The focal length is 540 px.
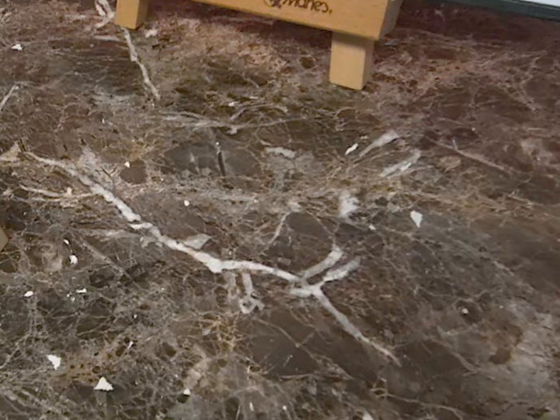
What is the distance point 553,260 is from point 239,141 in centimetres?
15.5

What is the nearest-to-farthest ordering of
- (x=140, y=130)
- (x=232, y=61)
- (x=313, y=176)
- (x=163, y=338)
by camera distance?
1. (x=163, y=338)
2. (x=313, y=176)
3. (x=140, y=130)
4. (x=232, y=61)

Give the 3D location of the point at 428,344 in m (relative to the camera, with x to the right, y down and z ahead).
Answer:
(0.058, 0.054, 0.255)

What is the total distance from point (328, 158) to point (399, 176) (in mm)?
36

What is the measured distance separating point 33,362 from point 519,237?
0.23m

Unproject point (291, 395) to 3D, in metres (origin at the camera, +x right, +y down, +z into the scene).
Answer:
(0.003, 0.074, 0.237)

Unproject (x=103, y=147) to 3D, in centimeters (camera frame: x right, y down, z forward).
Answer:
(-10.8, -3.6, 32.3)

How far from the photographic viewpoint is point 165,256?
0.28 m

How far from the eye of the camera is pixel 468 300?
267 mm

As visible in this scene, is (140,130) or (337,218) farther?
(140,130)

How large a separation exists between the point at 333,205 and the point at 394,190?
0.03 metres

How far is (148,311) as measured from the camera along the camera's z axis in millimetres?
258

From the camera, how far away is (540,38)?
0.36 metres

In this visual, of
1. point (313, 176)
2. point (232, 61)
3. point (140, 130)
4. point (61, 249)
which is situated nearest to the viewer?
point (61, 249)

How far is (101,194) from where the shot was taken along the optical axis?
30.2 cm

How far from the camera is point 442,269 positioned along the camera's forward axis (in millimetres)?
276

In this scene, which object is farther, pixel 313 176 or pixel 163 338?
pixel 313 176

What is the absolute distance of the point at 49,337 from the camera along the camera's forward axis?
0.25m

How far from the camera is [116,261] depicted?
27.5 centimetres

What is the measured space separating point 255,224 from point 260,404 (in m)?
0.09

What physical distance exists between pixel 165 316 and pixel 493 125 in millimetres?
191

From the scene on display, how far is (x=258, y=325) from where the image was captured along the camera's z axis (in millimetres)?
256
